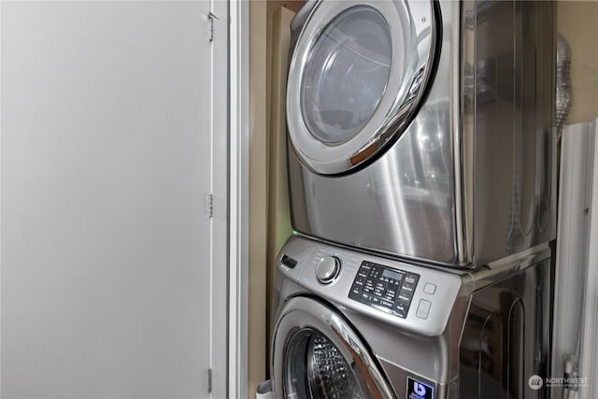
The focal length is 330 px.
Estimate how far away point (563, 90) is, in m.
1.178
